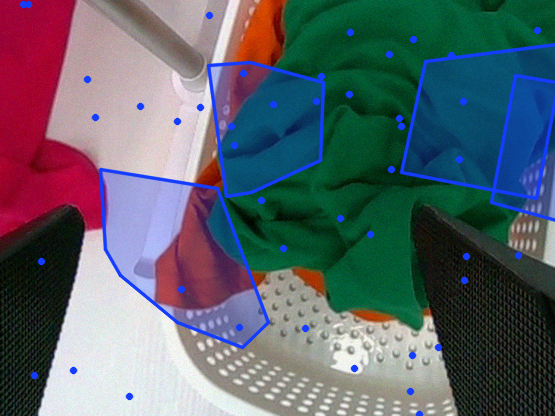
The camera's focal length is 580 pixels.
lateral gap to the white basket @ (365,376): 8.1 centimeters to the right
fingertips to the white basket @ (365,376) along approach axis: 4.8 centimeters
